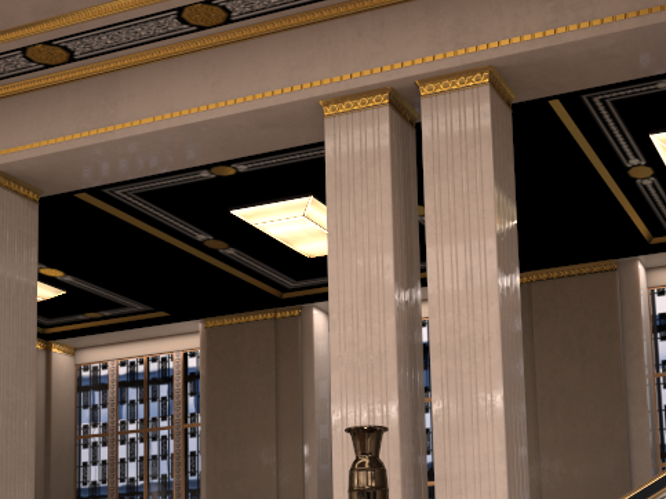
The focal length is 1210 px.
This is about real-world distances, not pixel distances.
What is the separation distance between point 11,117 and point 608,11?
6.68m

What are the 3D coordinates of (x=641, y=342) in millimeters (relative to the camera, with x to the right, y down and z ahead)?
(4443, 1315, 17281)

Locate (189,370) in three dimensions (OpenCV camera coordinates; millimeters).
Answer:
(-2487, 2094, 21205)

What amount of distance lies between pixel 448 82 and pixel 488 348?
104 inches

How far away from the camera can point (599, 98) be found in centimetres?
1286

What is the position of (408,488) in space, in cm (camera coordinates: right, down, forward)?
(71, 223, 1122)

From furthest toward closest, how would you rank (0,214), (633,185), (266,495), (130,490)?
(130,490) > (266,495) > (633,185) > (0,214)

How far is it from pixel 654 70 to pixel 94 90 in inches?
232

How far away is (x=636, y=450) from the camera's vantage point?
664 inches

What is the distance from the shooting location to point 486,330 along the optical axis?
11.1 m

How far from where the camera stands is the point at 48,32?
42.7 feet

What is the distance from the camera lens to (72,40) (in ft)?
43.3

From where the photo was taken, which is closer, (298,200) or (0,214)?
(0,214)

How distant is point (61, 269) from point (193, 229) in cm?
235

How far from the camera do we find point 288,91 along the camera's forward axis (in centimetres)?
1253

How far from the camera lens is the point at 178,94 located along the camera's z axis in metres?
13.1

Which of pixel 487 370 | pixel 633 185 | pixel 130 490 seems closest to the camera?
pixel 487 370

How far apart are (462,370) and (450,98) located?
2.65 m

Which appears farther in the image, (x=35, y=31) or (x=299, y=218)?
(x=299, y=218)

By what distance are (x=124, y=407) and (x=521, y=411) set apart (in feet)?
38.4

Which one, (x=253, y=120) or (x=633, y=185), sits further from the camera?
(x=633, y=185)

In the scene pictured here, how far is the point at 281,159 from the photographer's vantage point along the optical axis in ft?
47.0

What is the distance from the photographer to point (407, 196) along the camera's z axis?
12311 millimetres
